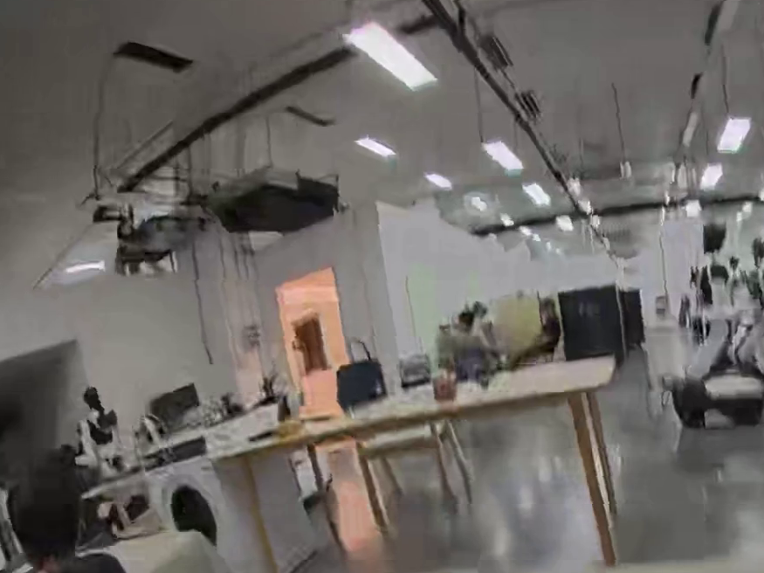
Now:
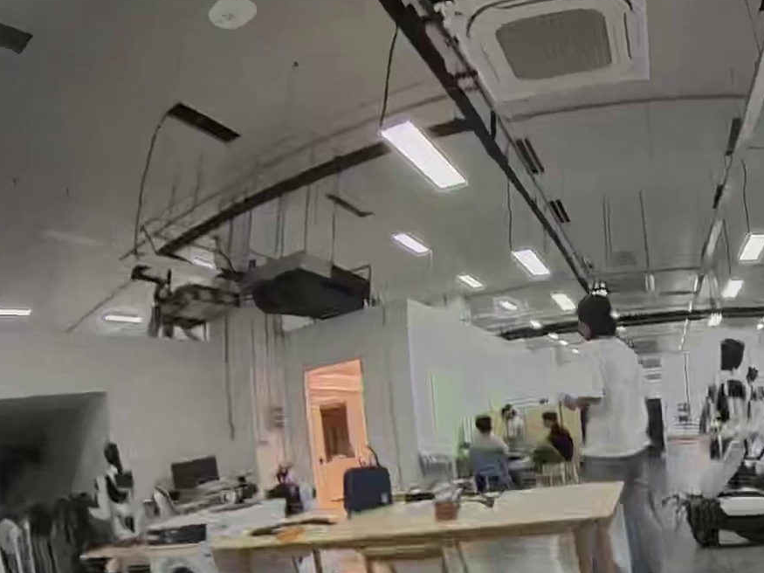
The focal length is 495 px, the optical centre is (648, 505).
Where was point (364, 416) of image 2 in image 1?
[340, 325]
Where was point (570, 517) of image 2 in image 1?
[567, 388]
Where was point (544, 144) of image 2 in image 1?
[513, 38]
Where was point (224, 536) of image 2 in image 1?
[222, 446]
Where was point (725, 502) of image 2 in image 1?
[709, 384]
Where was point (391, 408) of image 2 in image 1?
[368, 314]
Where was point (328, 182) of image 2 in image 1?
[290, 93]
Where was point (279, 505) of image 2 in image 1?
[272, 411]
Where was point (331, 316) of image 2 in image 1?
[300, 228]
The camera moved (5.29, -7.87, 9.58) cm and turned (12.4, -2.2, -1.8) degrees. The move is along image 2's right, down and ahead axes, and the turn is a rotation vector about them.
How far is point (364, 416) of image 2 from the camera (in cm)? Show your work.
Same point in image 1: (340, 325)
Lens distortion: too large to triangulate
Estimated depth ≈ 623.3 cm
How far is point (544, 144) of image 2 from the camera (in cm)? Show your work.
Same point in image 1: (513, 38)
Lens distortion: too large to triangulate
Estimated depth ≈ 557.0 cm
